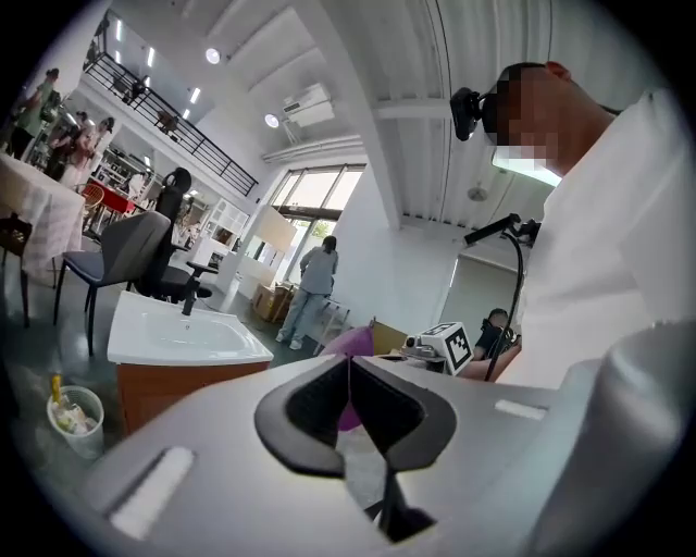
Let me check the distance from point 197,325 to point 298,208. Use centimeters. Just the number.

483.6

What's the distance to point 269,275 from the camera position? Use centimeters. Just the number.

372.3

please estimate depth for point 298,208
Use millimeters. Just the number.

4764

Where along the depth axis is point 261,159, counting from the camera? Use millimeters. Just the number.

5610

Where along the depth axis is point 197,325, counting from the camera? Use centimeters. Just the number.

61.0

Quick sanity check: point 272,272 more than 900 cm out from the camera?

Nope

